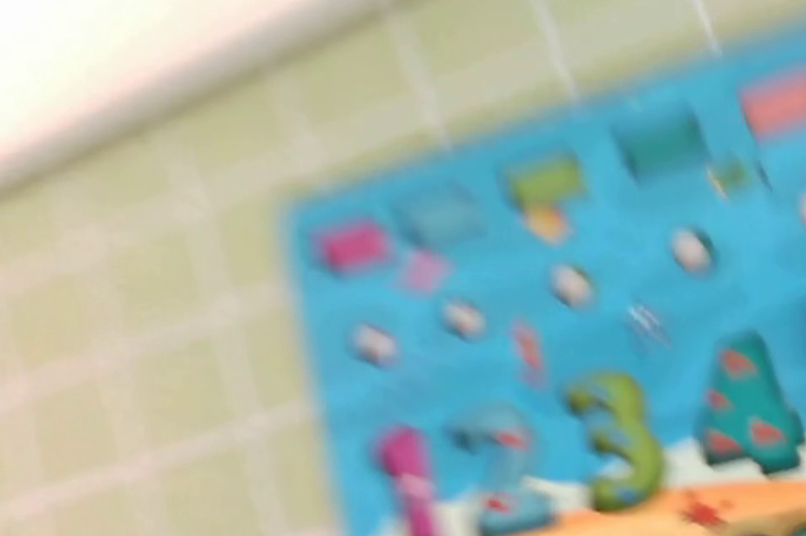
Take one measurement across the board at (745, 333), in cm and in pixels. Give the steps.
Actual size ~ 12.5 cm
Edges: (657, 78), (794, 472)
Size in the image = sqrt((794 - 657)**2 + (472 - 78)**2) = 417 px
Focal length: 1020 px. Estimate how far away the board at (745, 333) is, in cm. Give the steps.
Depth = focal length * actual size / size in the image = 1020 * 12.5 / 417 = 30.6 cm
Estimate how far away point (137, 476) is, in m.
0.370
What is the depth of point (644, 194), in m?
0.324
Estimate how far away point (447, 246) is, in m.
0.342
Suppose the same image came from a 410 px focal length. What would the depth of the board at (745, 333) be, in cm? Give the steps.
Depth = focal length * actual size / size in the image = 410 * 12.5 / 417 = 12.3 cm
